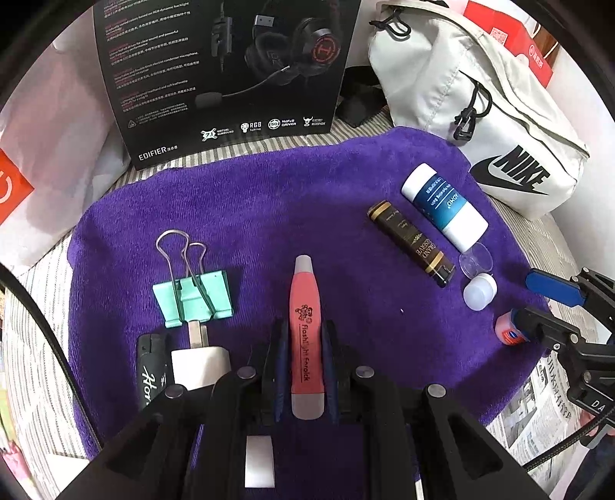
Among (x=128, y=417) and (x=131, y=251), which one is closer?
(x=128, y=417)

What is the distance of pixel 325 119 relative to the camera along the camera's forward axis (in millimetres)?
212

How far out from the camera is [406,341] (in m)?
0.13

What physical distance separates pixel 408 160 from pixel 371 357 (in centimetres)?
16.2

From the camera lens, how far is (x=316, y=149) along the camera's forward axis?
15.4 cm

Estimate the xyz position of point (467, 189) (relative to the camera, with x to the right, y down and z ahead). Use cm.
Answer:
(16.0, -7.6, 18.1)

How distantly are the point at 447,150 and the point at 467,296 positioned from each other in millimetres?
144

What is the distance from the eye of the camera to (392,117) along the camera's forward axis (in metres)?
0.24

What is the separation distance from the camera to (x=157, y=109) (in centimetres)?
13.5

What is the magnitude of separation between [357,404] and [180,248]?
0.451ft

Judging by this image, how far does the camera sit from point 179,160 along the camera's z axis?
7.41 inches

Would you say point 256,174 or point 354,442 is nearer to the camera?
point 354,442

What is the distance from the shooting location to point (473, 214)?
0.15m

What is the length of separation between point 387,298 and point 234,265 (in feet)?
0.32

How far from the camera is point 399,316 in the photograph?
0.458 ft

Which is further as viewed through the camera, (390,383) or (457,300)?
(457,300)

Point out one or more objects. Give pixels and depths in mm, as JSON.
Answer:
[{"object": "purple terry towel", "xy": [268, 200], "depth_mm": 163}, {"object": "pink flashlight", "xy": [304, 326], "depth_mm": 117}]

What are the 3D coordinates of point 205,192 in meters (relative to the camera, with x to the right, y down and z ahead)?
(-0.065, -0.050, 0.142)
